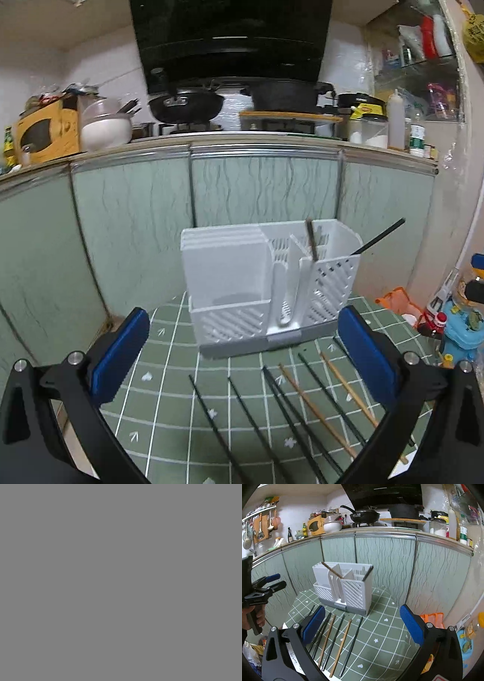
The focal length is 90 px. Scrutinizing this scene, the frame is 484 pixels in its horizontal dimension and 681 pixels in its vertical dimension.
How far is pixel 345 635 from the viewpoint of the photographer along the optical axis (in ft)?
0.897

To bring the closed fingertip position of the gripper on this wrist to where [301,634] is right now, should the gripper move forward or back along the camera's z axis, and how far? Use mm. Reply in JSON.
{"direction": "back", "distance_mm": 72}

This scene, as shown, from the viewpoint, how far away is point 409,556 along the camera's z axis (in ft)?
1.704

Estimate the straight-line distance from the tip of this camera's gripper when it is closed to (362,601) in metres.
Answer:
0.184

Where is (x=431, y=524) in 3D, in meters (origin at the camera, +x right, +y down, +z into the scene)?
(0.499, -0.403, 0.436)

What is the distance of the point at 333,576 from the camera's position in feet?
1.027

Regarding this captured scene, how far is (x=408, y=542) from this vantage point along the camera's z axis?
1.568 ft

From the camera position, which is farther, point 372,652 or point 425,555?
point 425,555

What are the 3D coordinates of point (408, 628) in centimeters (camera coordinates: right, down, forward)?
(5.1, 5.2, 8.1)

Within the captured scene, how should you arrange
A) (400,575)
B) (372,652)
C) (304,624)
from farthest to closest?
(400,575) → (372,652) → (304,624)

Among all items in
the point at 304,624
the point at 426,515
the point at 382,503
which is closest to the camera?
the point at 304,624

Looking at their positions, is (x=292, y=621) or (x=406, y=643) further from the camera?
(x=292, y=621)

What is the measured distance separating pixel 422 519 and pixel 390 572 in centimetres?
55.5

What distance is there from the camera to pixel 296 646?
0.135ft

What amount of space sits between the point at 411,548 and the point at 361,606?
452 mm

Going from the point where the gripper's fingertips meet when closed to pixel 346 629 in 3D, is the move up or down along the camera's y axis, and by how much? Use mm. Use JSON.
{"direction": "down", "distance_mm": 136}

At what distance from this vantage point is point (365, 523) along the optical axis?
2.973 feet

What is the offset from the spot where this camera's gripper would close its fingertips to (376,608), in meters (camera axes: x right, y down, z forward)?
(0.060, 0.080, 0.258)

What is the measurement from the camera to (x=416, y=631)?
0.216 ft

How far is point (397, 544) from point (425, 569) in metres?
0.240

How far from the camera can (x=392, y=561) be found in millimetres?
598

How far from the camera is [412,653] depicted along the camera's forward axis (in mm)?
203

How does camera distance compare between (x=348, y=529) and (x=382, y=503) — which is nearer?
(x=348, y=529)

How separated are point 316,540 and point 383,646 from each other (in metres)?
1.022

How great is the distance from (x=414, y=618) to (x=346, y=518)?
1.526 metres

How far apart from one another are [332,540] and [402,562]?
2.075 ft

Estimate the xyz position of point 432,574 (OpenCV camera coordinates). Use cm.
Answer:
(44.4, -4.3, 46.7)
